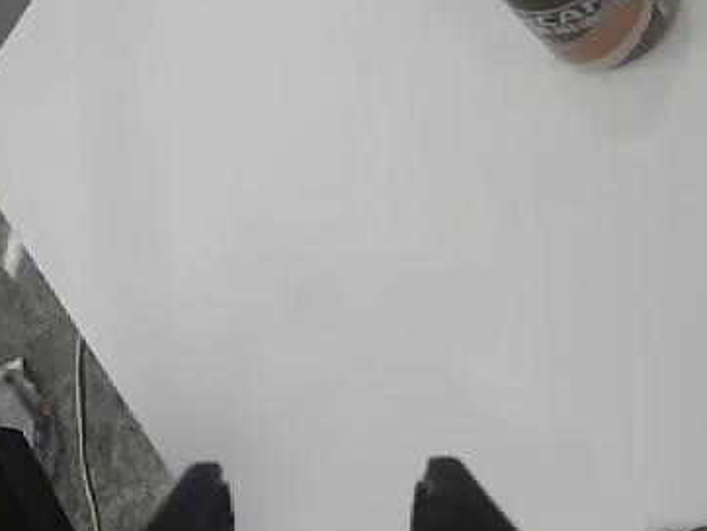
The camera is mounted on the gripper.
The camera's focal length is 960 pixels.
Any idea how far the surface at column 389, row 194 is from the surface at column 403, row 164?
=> 1.6 cm
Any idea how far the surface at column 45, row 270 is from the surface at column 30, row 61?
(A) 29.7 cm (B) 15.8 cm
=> (B)
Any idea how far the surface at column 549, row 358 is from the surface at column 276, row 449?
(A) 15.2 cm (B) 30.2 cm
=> (A)
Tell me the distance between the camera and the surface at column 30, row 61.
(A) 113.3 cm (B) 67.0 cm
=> (B)
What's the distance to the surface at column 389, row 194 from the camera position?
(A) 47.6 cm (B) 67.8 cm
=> (A)
